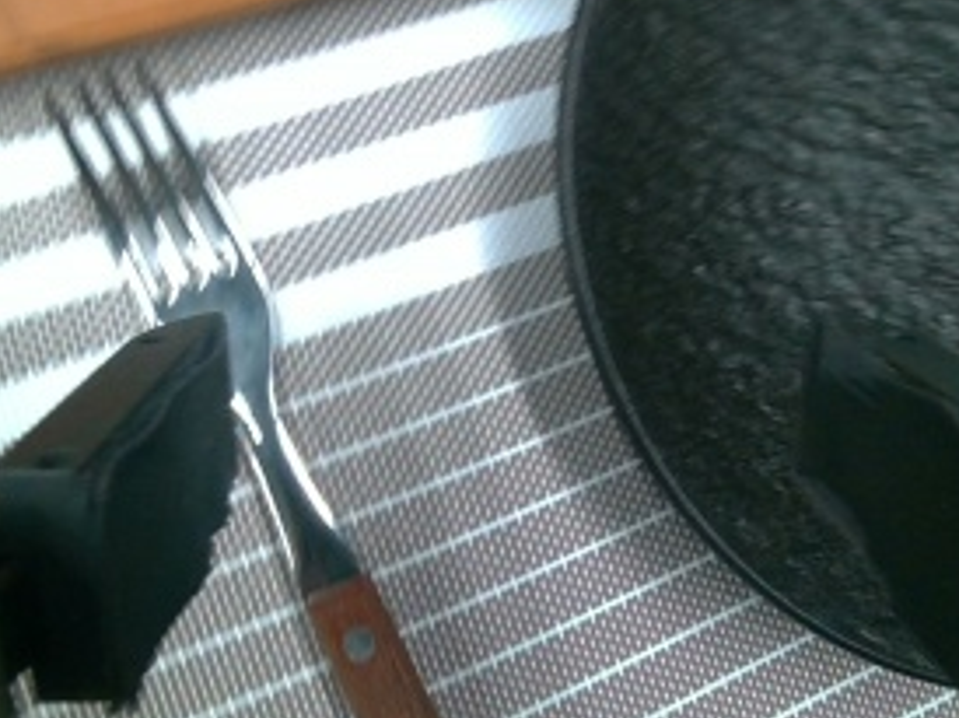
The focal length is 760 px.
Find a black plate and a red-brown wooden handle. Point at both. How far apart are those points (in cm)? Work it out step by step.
Black plate: at (876, 134), depth ≈ 17.2 cm
Red-brown wooden handle: at (365, 649), depth ≈ 15.1 cm
Offset in the image plane ≈ 15.6 cm
Depth offset = 17.2 − 15.1 = 2.1 cm
Straight-line distance = √(offset in the image plane² + depth offset²) = √(15.6² + 2.1²) = 15.7 cm
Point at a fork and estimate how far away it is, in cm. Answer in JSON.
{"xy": [176, 236], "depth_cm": 15.4}
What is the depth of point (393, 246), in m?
0.162
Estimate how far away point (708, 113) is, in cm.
16.1
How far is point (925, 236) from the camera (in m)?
0.172
